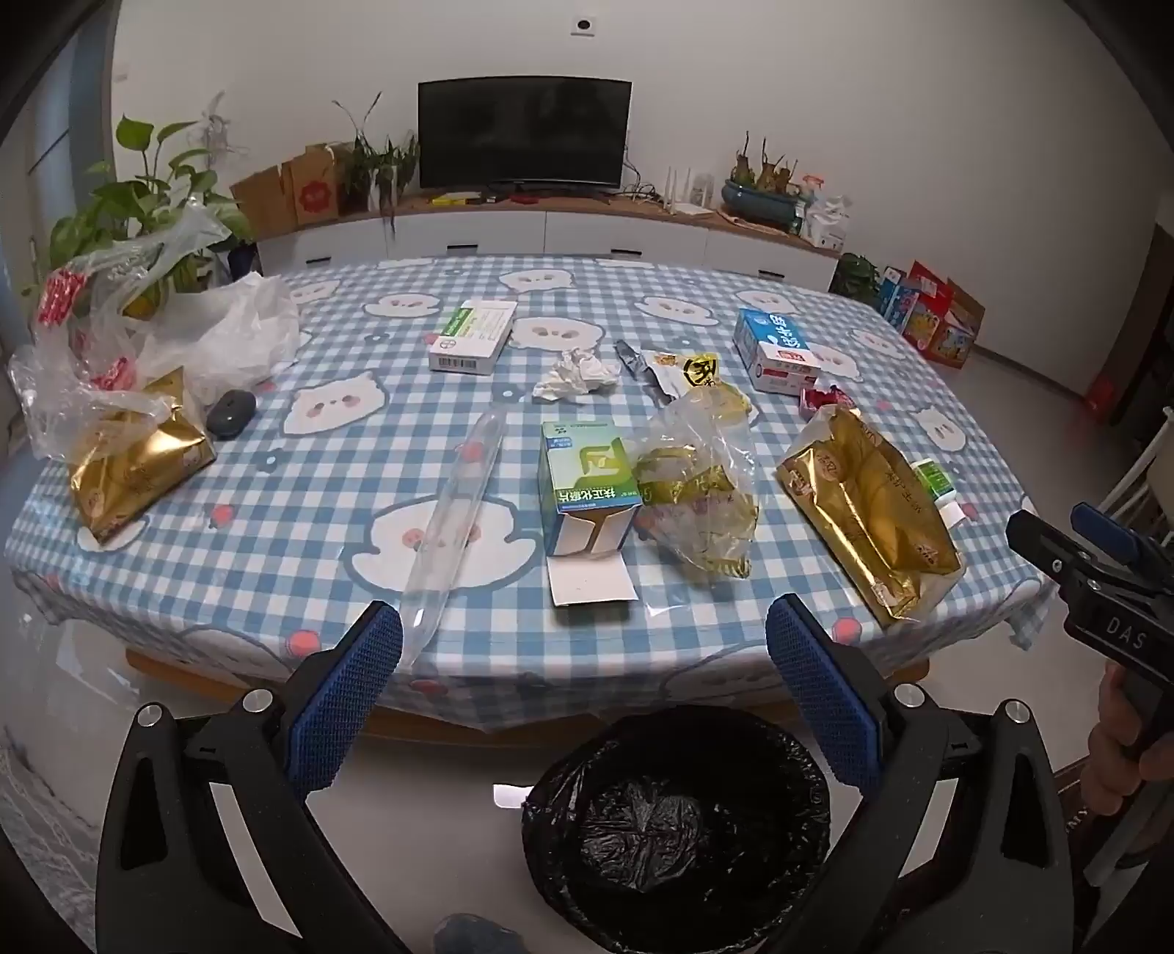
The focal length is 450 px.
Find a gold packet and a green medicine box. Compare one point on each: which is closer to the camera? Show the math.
Gold packet: at (853, 485), depth ≈ 30.8 cm
Green medicine box: at (588, 494), depth ≈ 25.5 cm
Comparison: 25.5 < 30.8
Closer to the camera: green medicine box
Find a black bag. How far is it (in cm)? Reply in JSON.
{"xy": [679, 833], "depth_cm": 49.5}
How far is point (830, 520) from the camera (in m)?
0.301
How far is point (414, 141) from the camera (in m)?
1.201
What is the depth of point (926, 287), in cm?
159.6
